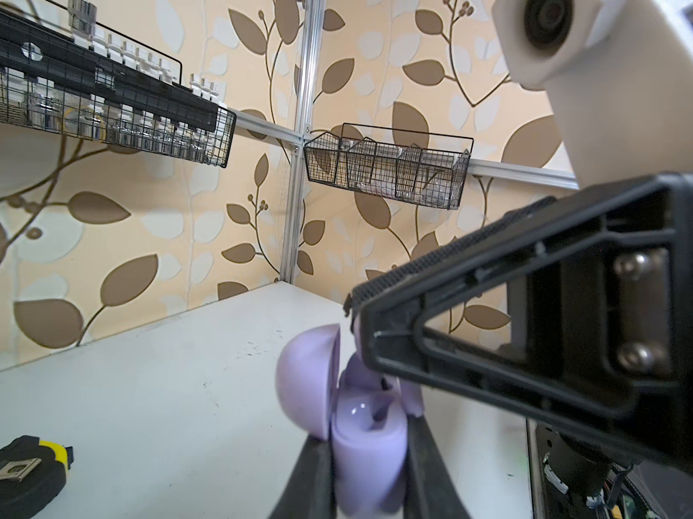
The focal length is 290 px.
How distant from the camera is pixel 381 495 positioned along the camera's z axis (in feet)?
0.204

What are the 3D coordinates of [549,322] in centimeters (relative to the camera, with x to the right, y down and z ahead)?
(6.6, 1.9, 8.9)

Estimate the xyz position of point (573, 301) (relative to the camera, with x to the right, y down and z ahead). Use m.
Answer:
(0.065, 0.011, 0.077)

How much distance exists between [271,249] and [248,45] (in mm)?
488

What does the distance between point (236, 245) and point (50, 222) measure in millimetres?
351

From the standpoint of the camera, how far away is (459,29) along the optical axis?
2.119 ft

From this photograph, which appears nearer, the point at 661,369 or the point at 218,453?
the point at 661,369

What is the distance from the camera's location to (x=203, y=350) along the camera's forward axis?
0.556 meters

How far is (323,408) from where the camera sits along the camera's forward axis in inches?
2.78

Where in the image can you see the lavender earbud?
(359, 373)

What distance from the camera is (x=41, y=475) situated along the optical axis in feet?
0.981

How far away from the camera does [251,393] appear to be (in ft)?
1.546

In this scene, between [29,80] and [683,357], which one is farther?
[29,80]

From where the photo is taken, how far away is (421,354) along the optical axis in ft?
0.233

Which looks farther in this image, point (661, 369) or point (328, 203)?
point (328, 203)

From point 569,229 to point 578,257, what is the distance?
15 millimetres

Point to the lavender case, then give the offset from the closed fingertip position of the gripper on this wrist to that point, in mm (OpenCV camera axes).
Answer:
[370, 442], offset (-2, -11, -26)

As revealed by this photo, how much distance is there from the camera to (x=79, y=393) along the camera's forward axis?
436mm

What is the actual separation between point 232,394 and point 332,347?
45.3cm
